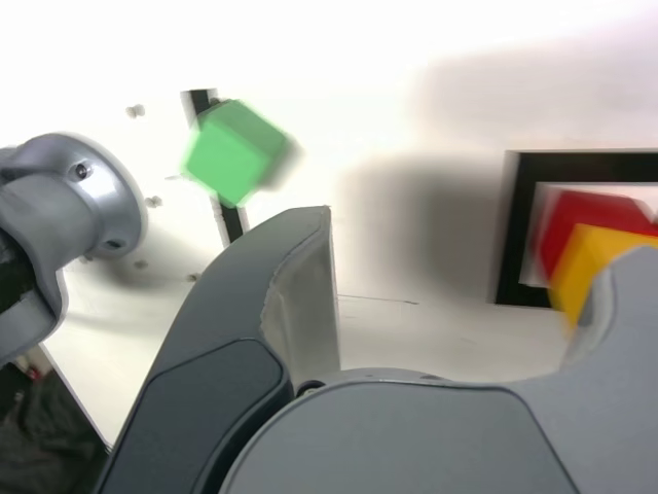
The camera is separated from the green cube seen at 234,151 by 21 cm.
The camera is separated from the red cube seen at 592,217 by 19 cm.
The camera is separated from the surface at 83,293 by 39 cm.
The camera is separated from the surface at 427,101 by 21 cm.
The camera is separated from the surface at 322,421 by 6 cm.
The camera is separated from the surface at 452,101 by 21 cm.
